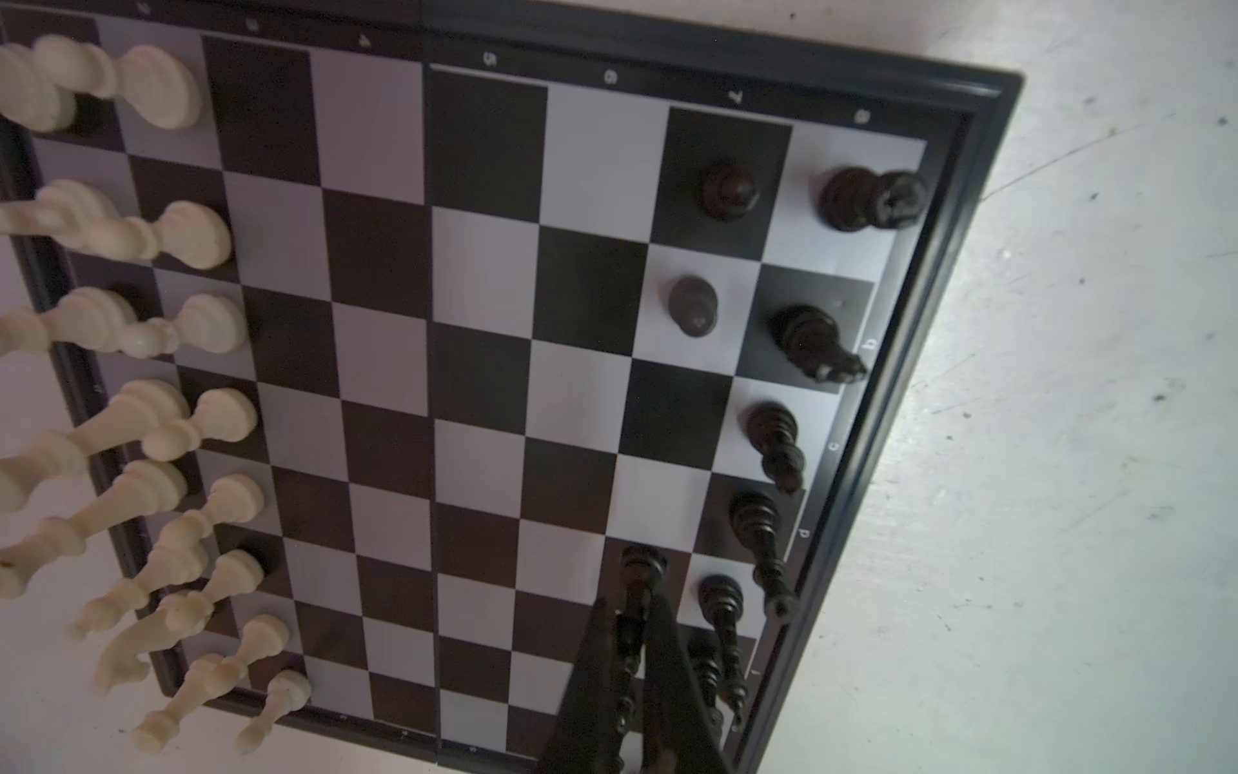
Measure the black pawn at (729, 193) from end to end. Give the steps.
Actual span ≈ 1.3 cm
Edges: (712, 165), (743, 216)
Span in pixels = √((743 - 712)² + (216 - 165)²) = 60 px
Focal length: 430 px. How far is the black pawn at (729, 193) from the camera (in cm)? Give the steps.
Distance from the camera = focal length × actual span / span in pixels = 430 × 1.3 / 60 = 9.3 cm
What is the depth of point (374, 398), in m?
0.128
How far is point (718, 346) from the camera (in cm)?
11.1
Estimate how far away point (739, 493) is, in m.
0.125
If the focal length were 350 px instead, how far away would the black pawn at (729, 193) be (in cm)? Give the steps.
Distance from the camera = focal length × actual span / span in pixels = 350 × 1.3 / 60 = 7.6 cm
